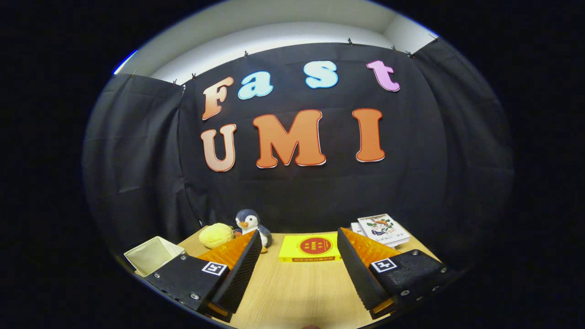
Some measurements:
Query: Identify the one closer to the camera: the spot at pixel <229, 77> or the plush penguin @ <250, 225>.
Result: Of the spot at pixel <229, 77> and the plush penguin @ <250, 225>, the shallower in depth is the plush penguin @ <250, 225>.
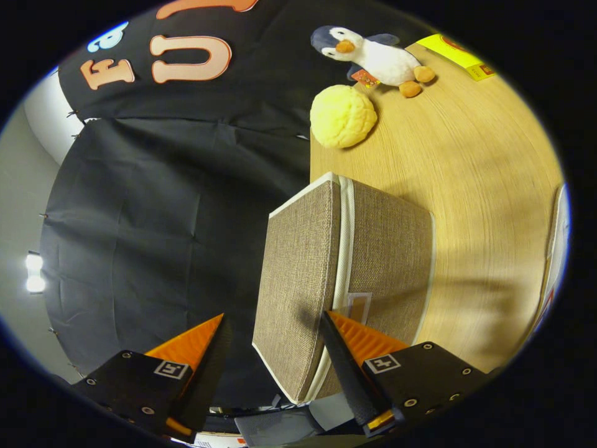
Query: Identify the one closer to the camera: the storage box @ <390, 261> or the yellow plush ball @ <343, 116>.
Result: Of the storage box @ <390, 261> and the yellow plush ball @ <343, 116>, the shallower in depth is the storage box.
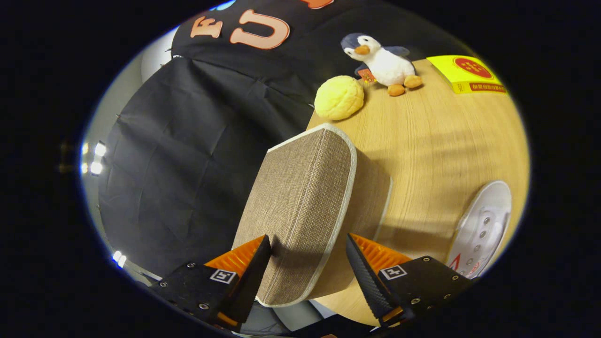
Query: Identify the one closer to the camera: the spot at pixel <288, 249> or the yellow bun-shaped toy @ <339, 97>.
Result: Of the spot at pixel <288, 249> and the yellow bun-shaped toy @ <339, 97>, the shallower in depth is the spot at pixel <288, 249>.
